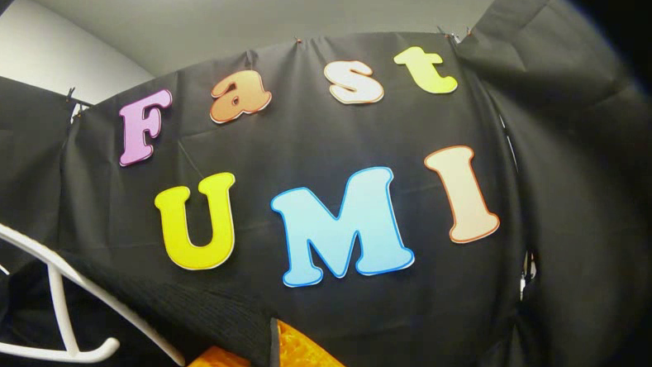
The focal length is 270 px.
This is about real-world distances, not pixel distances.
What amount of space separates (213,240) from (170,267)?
0.177 meters

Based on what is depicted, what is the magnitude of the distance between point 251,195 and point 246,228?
11.2 centimetres

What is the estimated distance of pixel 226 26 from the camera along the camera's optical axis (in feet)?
6.641

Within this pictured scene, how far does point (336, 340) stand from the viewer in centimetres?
57.1

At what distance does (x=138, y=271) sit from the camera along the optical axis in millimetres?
642

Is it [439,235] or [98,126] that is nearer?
[439,235]

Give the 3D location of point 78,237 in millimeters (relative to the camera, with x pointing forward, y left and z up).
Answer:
(626, 882, -203)

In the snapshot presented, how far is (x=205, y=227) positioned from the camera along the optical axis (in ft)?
2.348

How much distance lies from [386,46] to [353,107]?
41.1 cm

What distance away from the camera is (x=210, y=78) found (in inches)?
37.07

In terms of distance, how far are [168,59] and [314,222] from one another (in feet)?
9.232

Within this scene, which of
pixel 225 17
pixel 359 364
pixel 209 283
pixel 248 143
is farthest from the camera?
pixel 225 17

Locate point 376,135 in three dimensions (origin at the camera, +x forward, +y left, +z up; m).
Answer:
(0.781, -0.156, 0.162)

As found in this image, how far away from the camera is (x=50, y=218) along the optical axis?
2.026 feet

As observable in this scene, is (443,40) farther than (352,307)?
Yes

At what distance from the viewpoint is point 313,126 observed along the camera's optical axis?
81.8 cm

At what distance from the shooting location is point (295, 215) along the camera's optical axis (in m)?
0.715

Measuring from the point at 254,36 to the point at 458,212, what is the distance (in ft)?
8.597

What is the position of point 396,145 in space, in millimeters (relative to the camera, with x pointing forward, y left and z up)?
(762, -211, 130)

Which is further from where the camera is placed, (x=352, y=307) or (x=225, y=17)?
(x=225, y=17)

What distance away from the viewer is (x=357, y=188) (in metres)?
0.723

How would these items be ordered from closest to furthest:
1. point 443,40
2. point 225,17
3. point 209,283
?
point 209,283, point 443,40, point 225,17

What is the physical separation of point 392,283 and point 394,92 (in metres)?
0.670
